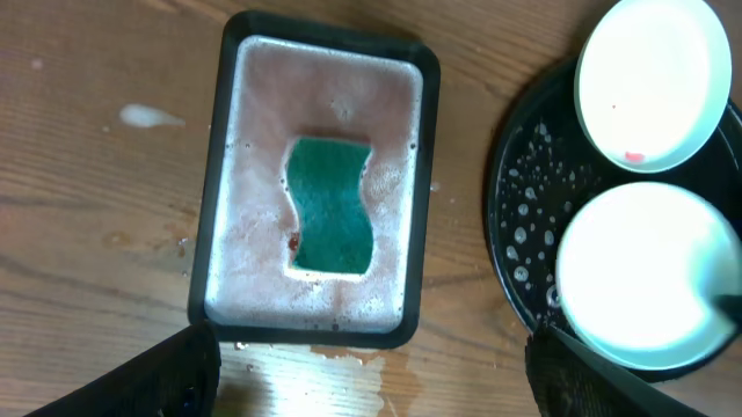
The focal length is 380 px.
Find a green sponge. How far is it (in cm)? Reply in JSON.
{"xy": [326, 168], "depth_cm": 33.9}
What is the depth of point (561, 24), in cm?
40.8
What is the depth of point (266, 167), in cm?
33.1
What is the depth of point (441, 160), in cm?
37.5
